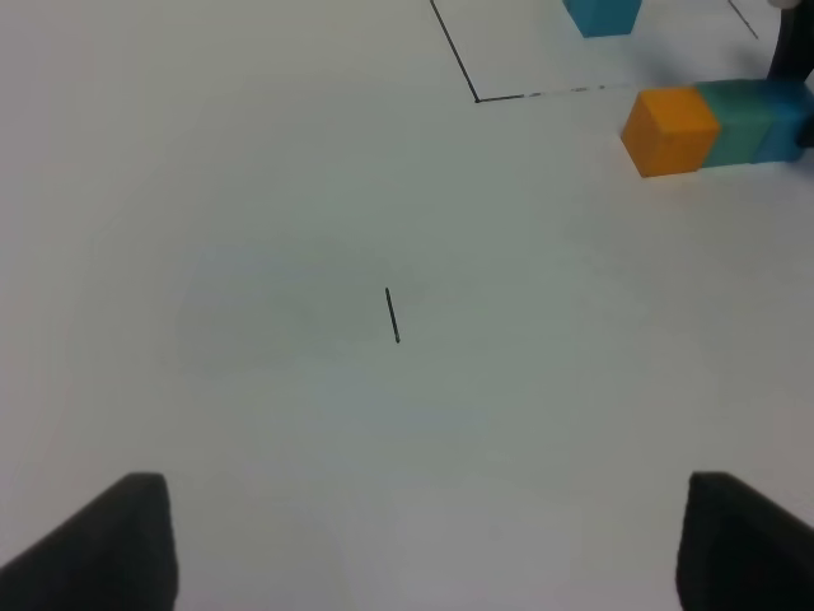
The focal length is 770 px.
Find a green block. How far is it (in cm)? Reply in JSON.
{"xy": [744, 115], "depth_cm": 49.7}
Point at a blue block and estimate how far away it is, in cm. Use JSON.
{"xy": [790, 101], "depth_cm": 50.6}
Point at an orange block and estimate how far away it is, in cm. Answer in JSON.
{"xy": [670, 133], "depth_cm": 49.7}
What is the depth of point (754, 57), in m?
0.592
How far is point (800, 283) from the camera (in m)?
0.467
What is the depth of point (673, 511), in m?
0.379
